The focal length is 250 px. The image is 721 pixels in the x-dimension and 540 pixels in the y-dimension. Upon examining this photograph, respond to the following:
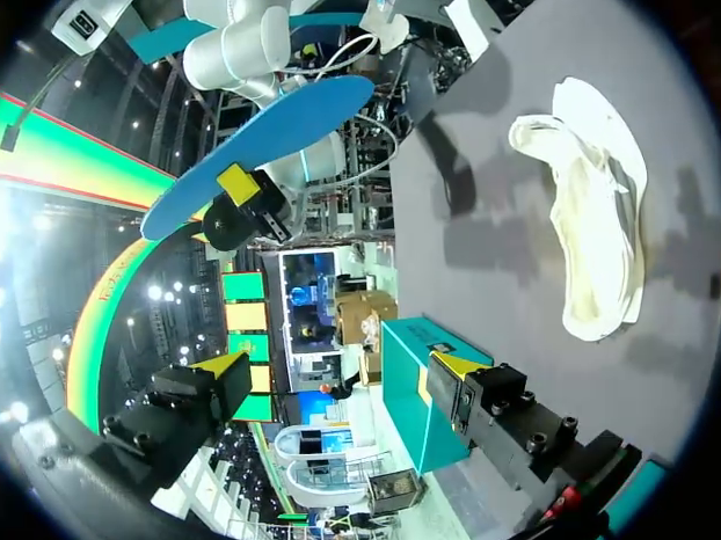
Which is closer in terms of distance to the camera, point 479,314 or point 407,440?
point 479,314

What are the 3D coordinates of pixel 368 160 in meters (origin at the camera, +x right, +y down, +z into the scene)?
(0.092, -1.215, 2.539)

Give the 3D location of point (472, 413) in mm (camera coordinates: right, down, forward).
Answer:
(38, 48, 66)

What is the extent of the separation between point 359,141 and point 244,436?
8.040 meters

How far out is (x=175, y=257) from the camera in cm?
479.1

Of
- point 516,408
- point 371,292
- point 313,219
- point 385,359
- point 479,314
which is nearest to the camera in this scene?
point 516,408

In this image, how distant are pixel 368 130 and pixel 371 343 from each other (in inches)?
102.14

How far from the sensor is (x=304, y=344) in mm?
6403

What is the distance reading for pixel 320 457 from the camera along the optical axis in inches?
179.61

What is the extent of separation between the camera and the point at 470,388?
0.232 feet

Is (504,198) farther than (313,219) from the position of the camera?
No

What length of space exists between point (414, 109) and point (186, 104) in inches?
223.26

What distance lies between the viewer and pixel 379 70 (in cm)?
279.1

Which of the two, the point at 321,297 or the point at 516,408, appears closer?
the point at 516,408

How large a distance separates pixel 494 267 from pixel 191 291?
276.05 inches

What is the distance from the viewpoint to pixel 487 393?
0.205 feet

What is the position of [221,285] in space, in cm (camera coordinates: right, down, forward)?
(-417.5, 48.2, 657.6)

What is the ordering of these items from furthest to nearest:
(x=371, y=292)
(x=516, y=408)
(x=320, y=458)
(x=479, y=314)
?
(x=320, y=458) > (x=371, y=292) > (x=479, y=314) > (x=516, y=408)

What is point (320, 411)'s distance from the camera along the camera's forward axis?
6.108m

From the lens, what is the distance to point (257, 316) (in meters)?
6.708

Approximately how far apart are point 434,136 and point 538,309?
0.511 m

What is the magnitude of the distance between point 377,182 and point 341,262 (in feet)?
12.813

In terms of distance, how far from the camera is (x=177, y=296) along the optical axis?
489.9 cm
